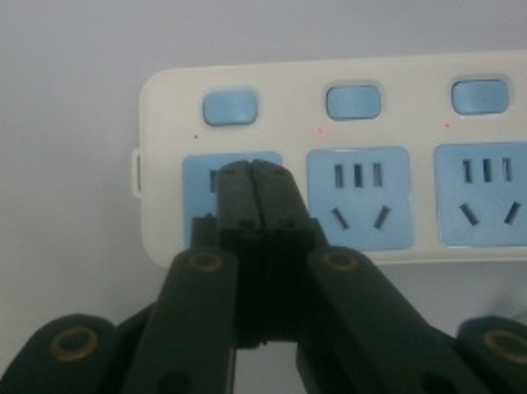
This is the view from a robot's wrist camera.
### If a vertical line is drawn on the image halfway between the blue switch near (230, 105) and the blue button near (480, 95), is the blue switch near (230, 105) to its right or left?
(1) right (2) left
2

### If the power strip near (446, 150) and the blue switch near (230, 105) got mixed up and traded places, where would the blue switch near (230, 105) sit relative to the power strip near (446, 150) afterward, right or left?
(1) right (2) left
1

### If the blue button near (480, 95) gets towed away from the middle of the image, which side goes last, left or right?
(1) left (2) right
1

